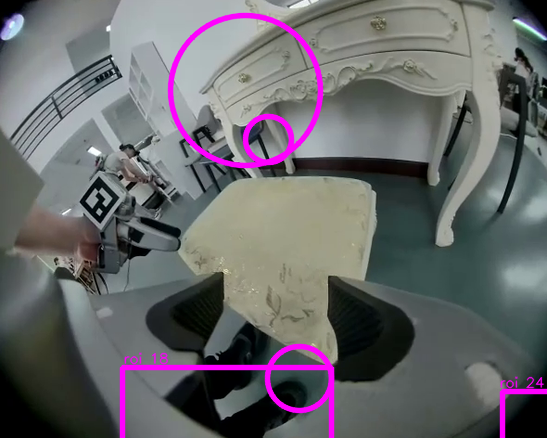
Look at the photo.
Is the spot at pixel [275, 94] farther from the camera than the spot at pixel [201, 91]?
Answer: No
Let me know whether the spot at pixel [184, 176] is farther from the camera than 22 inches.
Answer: Yes
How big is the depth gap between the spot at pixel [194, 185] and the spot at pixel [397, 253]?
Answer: 39.2 inches
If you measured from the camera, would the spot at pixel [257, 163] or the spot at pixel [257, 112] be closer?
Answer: The spot at pixel [257, 112]
